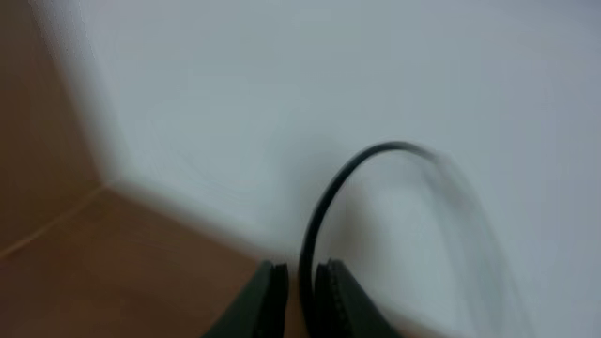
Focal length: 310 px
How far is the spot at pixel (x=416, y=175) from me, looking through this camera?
26.2 centimeters.
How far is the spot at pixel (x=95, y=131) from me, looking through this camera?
43.3 centimeters.
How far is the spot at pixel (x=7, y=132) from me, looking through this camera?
33.6 centimeters.
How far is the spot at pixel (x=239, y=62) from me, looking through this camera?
27.1 centimeters.
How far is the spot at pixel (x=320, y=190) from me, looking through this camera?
31.6 centimeters.
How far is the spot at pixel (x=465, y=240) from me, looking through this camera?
27.4 centimeters.
